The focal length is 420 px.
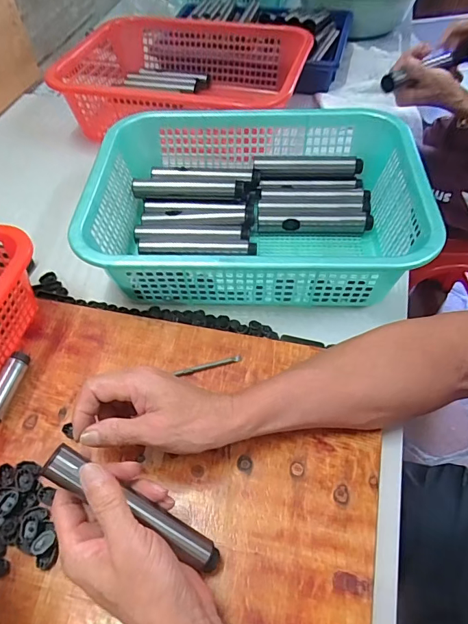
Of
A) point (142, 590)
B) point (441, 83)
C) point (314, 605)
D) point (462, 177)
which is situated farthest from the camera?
point (462, 177)

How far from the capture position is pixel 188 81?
879 mm

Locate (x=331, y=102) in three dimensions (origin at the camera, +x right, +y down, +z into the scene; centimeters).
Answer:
(18.1, -38.6, 86.1)

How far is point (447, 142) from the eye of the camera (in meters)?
0.871

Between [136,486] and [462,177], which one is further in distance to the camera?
[462,177]

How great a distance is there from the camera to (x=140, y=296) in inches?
19.90

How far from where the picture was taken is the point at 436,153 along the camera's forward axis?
86.7 cm

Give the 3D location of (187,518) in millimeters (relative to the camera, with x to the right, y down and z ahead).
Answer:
(-40, 180, 347)

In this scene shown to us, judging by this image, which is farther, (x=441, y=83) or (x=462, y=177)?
(x=462, y=177)

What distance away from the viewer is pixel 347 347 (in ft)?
1.290

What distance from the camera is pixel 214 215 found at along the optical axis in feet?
1.946

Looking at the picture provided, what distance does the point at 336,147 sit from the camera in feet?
2.076

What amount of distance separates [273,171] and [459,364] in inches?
14.96

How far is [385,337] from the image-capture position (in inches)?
15.33

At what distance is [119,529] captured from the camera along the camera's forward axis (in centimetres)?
25.6

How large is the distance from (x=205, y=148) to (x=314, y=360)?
39.1cm

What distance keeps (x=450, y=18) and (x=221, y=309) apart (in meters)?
1.296

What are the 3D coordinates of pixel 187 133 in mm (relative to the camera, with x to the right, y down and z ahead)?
(-66, -244, 629)

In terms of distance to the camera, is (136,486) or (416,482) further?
(416,482)

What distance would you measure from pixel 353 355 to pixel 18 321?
1.147ft

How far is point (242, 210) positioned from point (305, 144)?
0.135 m

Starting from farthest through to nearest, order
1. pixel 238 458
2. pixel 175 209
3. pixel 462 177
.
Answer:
pixel 462 177
pixel 175 209
pixel 238 458

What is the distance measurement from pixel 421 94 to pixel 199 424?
65.9 centimetres
